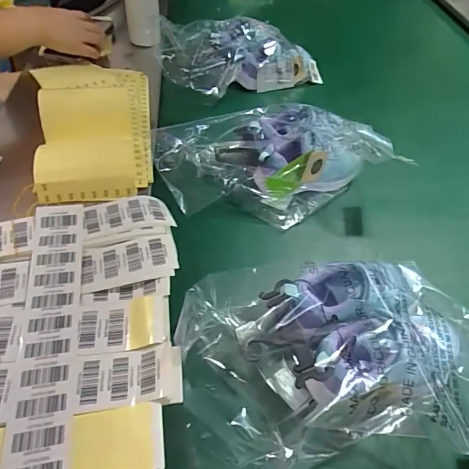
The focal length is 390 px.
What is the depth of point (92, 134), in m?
0.562
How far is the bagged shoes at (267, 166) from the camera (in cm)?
55.9
